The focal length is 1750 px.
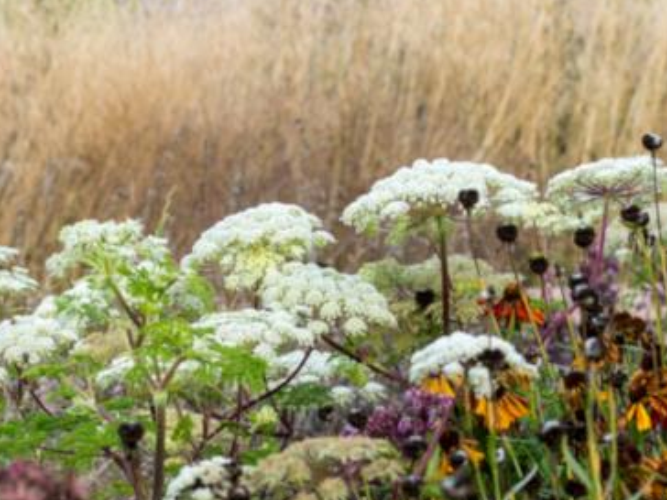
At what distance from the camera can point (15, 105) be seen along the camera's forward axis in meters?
6.61

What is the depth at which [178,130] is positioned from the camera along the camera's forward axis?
251 inches

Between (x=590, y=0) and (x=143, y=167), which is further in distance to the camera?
(x=590, y=0)

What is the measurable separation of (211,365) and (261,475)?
1.20ft

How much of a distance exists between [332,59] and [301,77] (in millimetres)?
312

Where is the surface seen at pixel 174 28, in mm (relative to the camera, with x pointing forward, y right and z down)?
(7185, -649, -908)

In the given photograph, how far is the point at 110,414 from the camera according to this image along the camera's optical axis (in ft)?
9.25

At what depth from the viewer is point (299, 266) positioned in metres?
2.92

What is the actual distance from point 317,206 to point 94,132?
0.92 metres

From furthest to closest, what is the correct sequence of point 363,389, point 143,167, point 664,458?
point 143,167 → point 363,389 → point 664,458

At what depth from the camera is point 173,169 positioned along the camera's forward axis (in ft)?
20.6

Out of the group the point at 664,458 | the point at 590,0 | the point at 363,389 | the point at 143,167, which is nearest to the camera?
the point at 664,458

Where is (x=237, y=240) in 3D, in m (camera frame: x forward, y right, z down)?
(2.92, -0.16, -0.02)

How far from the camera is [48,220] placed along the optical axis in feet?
20.1

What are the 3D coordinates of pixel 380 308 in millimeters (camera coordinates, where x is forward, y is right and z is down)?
(2847, 76, 96)

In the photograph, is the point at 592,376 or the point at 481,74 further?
the point at 481,74

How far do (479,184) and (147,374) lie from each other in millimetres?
757

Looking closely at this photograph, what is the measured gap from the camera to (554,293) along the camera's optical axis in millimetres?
4610

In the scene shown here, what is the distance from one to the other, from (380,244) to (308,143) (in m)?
0.69

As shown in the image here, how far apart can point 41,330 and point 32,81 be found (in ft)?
14.2

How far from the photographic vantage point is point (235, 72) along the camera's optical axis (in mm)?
6853

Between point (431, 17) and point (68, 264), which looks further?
point (431, 17)

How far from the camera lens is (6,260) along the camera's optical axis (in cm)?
319
